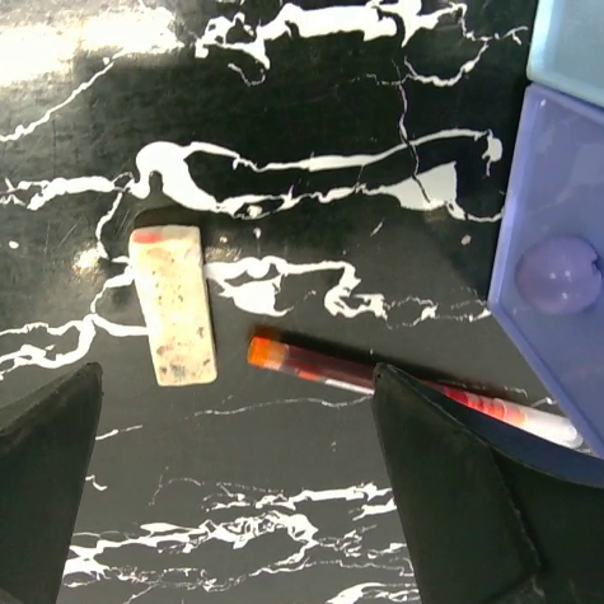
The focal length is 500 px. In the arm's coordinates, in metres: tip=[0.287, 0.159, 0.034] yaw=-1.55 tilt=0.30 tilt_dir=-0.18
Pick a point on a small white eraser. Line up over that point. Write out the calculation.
Small white eraser: pixel (173, 304)
Spot straight below the gripper: (229, 324)
Offset right in the image ≈ -0.018 m
Offset up in the image ≈ 0.016 m
Image right, in the arm's axes = (cos(yaw), sin(yaw)) = (cos(-1.55), sin(-1.55)) = (0.021, -1.000)
Image up, in the arm's axes = (-sin(yaw), cos(yaw)) = (1.000, 0.021)
Move = offset right · image right + offset up · image up = -0.018 · (0.021, -1.000) + 0.016 · (1.000, 0.021) = (0.016, 0.018) m
New position = tip + move = (0.287, 0.159) + (0.016, 0.018) = (0.303, 0.177) m
Distance to move = √(0.016² + 0.018²) = 0.024 m
Already lined up (within 0.02 m)? 0.024 ≥ 0.02, so no
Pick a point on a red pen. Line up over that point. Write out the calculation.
Red pen: pixel (328, 366)
Spot straight below the gripper: (229, 324)
Offset right in the image ≈ 0.035 m
Offset up in the image ≈ -0.016 m
Image right, in the arm's axes = (cos(yaw), sin(yaw)) = (cos(-1.55), sin(-1.55)) = (0.021, -1.000)
Image up, in the arm's axes = (-sin(yaw), cos(yaw)) = (1.000, 0.021)
Move = offset right · image right + offset up · image up = 0.035 · (0.021, -1.000) + (-0.016) · (1.000, 0.021) = (-0.015, -0.035) m
New position = tip + move = (0.287, 0.159) + (-0.015, -0.035) = (0.272, 0.124) m
Distance to move = √((-0.015)² + (-0.035)²) = 0.038 m
Already lined up (within 0.02 m)? 0.038 ≥ 0.02, so no
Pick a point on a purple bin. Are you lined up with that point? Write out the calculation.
Purple bin: pixel (577, 331)
Spot straight below the gripper: (229, 324)
Offset right in the image ≈ 0.085 m
Offset up in the image ≈ 0.025 m
Image right, in the arm's axes = (cos(yaw), sin(yaw)) = (cos(-1.55), sin(-1.55)) = (0.021, -1.000)
Image up, in the arm's axes = (-sin(yaw), cos(yaw)) = (1.000, 0.021)
Move = offset right · image right + offset up · image up = 0.085 · (0.021, -1.000) + 0.025 · (1.000, 0.021) = (0.027, -0.084) m
New position = tip + move = (0.287, 0.159) + (0.027, -0.084) = (0.314, 0.075) m
Distance to move = √(0.027² + (-0.084)²) = 0.088 m
Lined up (within 0.02 m)? 0.088 ≥ 0.02, so no
